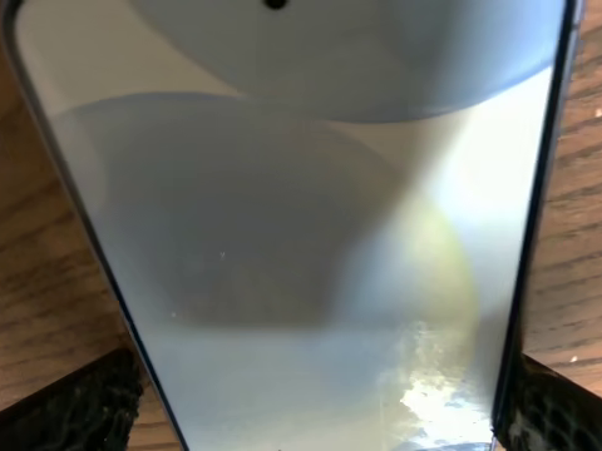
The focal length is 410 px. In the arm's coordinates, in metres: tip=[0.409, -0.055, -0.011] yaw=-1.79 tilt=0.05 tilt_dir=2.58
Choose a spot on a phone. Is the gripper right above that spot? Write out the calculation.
Phone: at (301, 143)
Where the gripper would land: (316, 370)
Gap right in the picture ~ -0.003 m
Gap up in the picture ~ 0.055 m
Picture right, in the arm's axes = (cos(yaw), sin(yaw)) = (cos(-1.79), sin(-1.79)) = (-0.217, -0.976)
Picture up, in the arm's axes = (-sin(yaw), cos(yaw)) = (0.976, -0.217)
Move = gap right * picture right + gap up * picture up = -0.003 * (-0.217, -0.976) + 0.055 * (0.976, -0.217) = (0.054, -0.009) m
New position = tip + move = (0.409, -0.055) + (0.054, -0.009) = (0.463, -0.064) m
Length of the move = sqrt(0.054**2 + (-0.009)**2) = 0.055 m
Lined up (within 0.02 m)? 0.055 >= 0.02, so no
